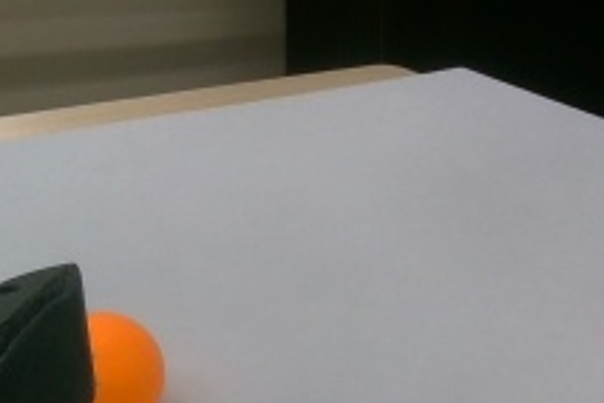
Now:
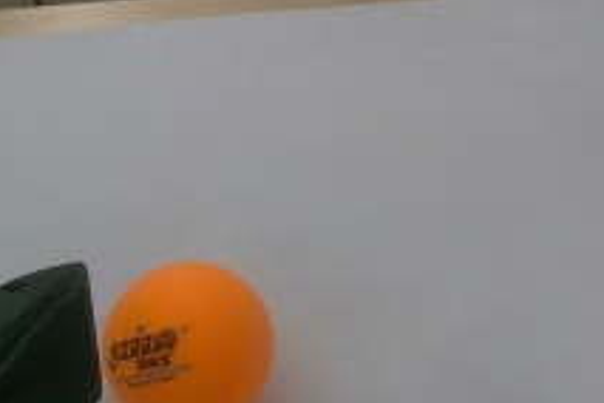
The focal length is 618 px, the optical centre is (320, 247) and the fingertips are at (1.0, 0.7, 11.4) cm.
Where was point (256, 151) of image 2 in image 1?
[154, 232]
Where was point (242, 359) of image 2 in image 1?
[136, 377]
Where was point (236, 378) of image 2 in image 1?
[132, 392]
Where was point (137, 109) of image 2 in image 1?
[44, 207]
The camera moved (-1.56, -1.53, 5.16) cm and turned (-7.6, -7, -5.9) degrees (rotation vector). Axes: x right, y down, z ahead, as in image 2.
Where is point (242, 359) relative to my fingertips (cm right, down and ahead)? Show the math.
Match in image 1: (136, 377)
Lens distortion: small
Without the rotation = (136, 377) rotated by (7.6, 7, 5.9) degrees = (210, 276)
Parallax in y = 276 − 359 = -83 px
Pixels from centre = 276 − 247 = 29 px
Depth = (focal length × move down − pixels from centre × move ahead) ÷ parallax = (618 × (-1.53) − 29 × 5.16) ÷ (-83) = (-945.54 − 149.64) ÷ (-83) = -1095.18 ÷ (-83) = 13.2 cm
Right of the camera = (x − centre x) × depth ÷ focal length = (242 − 320) × 13.2 ÷ 618 = -1.7 cm
Down from the camera = (y − centre y) × depth ÷ focal length = (359 − 247) × 13.2 ÷ 618 = 2.4 cm
From the fingertips = (right, down, depth) − fingertips = (-1.7, 2.4, 13.2) − (1.0, 0.7, 11.4) = (-2.7, 1.7, 1.8) cm
Between the fingers? no
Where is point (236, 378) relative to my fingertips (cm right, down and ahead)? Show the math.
Match in image 1: (132, 392)
Lens distortion: small
Without the rotation = (132, 392) rotated by (7.6, 7, 5.9) degrees = (206, 290)
Parallax in y = 290 − 378 = -88 px
Pixels from centre = 290 − 247 = 43 px
Depth = (focal length × move down − pixels from centre × move ahead) ÷ parallax = (618 × (-1.53) − 43 × 5.16) ÷ (-88) = (-945.54 − 221.88) ÷ (-88) = -1167.42 ÷ (-88) = 13.3 cm
Right of the camera = (x − centre x) × depth ÷ focal length = (236 − 320) × 13.3 ÷ 618 = -1.8 cm
Down from the camera = (y − centre y) × depth ÷ focal length = (378 − 247) × 13.3 ÷ 618 = 2.8 cm
From the fingertips = (right, down, depth) − fingertips = (-1.8, 2.8, 13.3) − (1.0, 0.7, 11.4) = (-2.8, 2.1, 1.9) cm
Between the fingers? no
